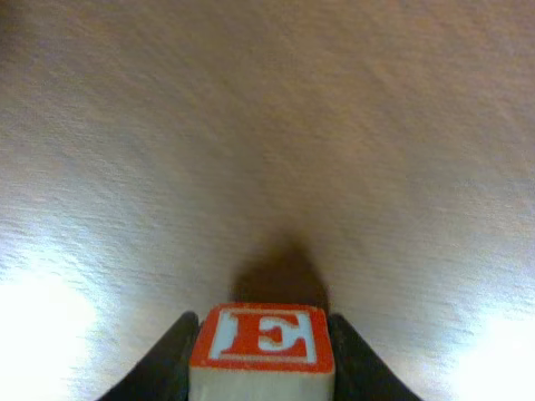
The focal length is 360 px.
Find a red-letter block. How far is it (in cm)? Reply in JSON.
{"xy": [261, 357], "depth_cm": 7.3}
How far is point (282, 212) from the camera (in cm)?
9.6
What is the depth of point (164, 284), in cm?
10.6
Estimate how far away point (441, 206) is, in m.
0.090
